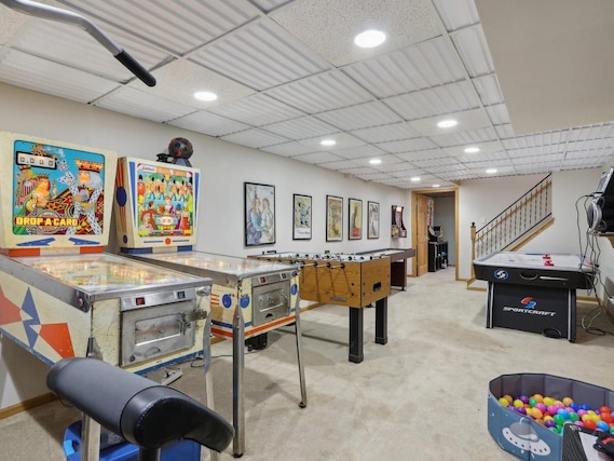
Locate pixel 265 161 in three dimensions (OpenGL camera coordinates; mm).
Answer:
(-596, 998, -4898)

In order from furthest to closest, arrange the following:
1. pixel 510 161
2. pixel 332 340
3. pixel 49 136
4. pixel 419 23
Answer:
pixel 510 161
pixel 332 340
pixel 49 136
pixel 419 23

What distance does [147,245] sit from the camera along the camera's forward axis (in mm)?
2880

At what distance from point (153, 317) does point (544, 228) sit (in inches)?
310

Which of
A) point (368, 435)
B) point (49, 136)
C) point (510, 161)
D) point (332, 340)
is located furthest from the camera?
point (510, 161)

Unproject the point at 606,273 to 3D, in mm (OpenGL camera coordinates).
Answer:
(4675, -673, -5406)

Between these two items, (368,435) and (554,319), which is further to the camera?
(554,319)

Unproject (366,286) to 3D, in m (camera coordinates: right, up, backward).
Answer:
(0.61, -0.58, -3.52)

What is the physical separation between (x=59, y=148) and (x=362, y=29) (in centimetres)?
212

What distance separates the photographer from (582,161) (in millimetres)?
5855

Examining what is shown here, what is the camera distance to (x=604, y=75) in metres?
2.12

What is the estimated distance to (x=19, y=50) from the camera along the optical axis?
202 cm

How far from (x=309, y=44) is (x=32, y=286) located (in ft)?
6.59

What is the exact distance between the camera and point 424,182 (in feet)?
27.1

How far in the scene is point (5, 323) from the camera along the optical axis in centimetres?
207

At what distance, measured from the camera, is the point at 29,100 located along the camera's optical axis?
262cm

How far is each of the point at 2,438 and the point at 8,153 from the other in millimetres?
1870

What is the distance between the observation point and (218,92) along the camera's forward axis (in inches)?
108

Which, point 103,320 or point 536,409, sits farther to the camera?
point 536,409

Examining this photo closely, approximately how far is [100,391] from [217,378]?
9.19 ft

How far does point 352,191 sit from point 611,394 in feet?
17.3

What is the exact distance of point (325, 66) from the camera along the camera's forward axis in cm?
234

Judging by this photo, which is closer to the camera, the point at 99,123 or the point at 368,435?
the point at 368,435
